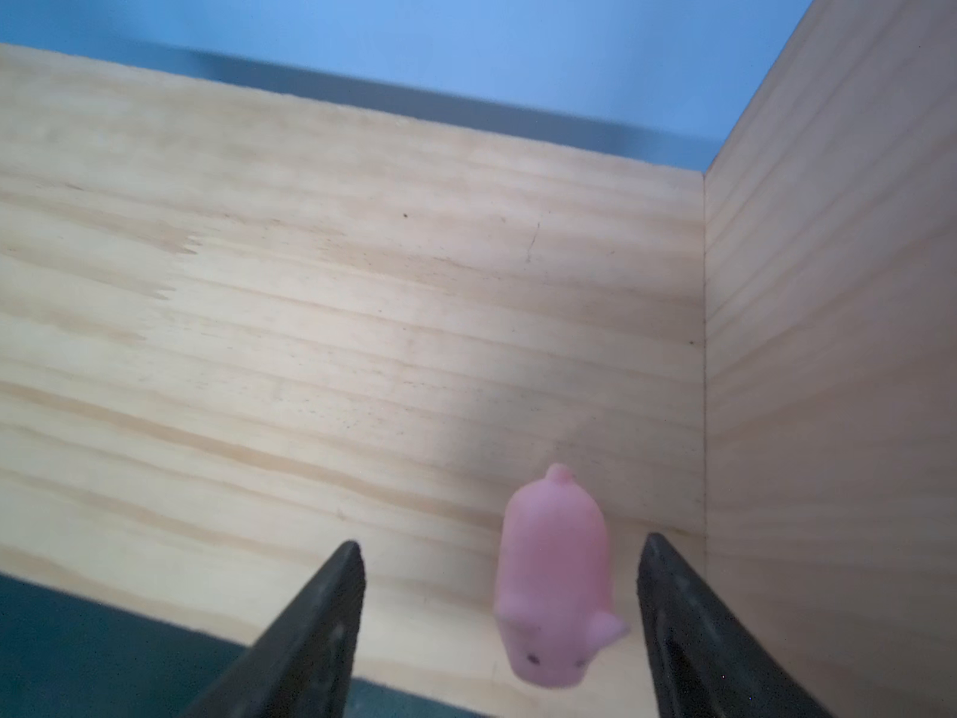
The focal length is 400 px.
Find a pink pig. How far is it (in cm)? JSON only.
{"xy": [554, 572], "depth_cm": 9.9}
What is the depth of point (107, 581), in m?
0.12
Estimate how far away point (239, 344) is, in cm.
14.7
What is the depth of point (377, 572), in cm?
12.0
